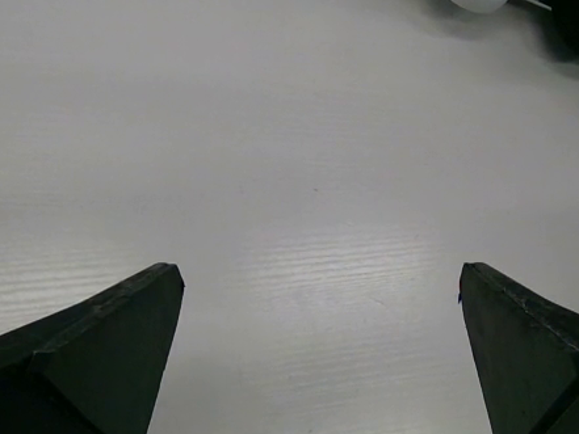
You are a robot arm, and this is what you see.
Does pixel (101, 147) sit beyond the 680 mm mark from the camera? no
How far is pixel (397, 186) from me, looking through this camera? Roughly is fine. 367 mm
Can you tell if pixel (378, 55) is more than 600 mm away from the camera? no
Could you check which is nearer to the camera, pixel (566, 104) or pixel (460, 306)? pixel (460, 306)
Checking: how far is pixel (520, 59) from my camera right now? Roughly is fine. 429 mm
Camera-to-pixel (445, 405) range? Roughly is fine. 340 mm
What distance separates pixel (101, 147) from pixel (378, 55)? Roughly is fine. 210 mm
